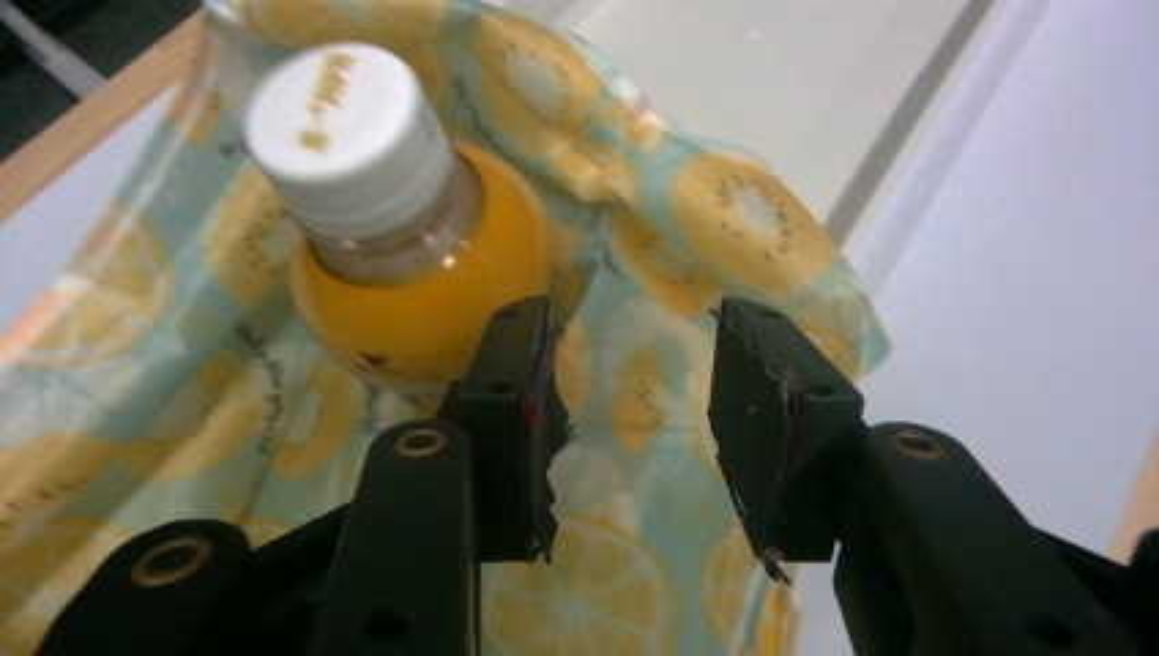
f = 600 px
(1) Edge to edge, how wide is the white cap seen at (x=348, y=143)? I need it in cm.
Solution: 2.8
